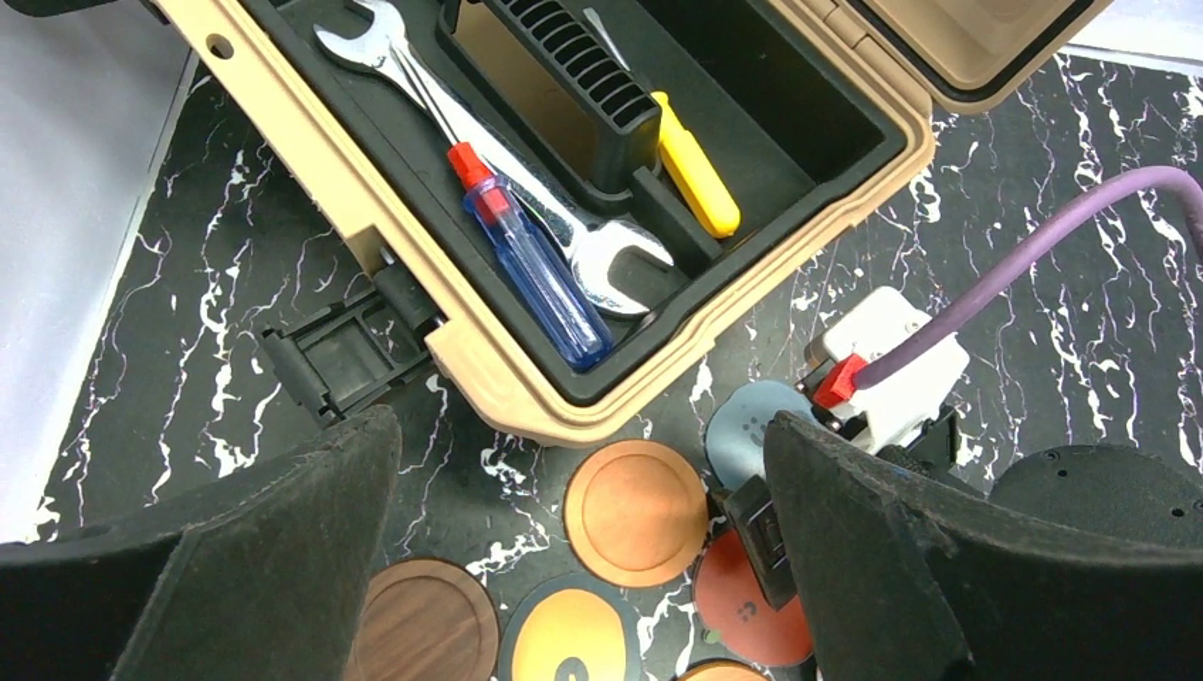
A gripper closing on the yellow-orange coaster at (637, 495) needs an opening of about 9.0 cm.
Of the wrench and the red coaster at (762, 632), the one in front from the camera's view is the wrench.
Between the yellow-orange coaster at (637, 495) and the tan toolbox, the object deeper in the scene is the yellow-orange coaster.
